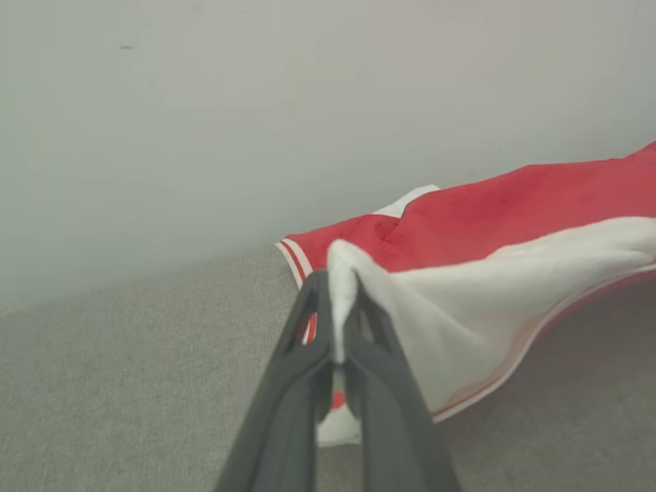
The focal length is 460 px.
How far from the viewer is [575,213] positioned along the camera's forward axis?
37.1 centimetres

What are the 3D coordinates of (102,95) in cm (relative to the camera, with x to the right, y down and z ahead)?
(-22.7, -15.2, 47.2)

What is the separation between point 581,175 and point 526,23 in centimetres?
21.4

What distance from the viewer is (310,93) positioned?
1.670 feet

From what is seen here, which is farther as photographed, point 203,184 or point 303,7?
point 203,184

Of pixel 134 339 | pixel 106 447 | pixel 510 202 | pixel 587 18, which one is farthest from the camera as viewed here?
pixel 587 18

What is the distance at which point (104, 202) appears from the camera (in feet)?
1.74

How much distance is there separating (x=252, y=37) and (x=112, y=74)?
0.470 ft

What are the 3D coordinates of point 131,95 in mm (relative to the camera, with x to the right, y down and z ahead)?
(-200, -154, 477)

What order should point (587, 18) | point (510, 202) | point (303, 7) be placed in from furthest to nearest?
point (587, 18) → point (303, 7) → point (510, 202)

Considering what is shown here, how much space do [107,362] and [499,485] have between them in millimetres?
259

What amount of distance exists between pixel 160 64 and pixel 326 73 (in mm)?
169

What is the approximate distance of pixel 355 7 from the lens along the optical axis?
470mm

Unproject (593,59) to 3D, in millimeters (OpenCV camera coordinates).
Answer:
(333, -236, 551)

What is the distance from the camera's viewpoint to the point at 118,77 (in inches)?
18.38

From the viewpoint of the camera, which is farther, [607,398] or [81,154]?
[81,154]

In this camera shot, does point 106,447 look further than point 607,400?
Yes

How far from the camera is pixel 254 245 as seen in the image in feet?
1.93

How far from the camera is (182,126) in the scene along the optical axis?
50.2 centimetres

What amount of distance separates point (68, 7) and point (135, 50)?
0.212 feet

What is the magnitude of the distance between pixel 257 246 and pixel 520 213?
0.33 meters

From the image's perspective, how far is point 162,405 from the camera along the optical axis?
0.910ft

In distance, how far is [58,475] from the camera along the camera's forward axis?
0.821ft
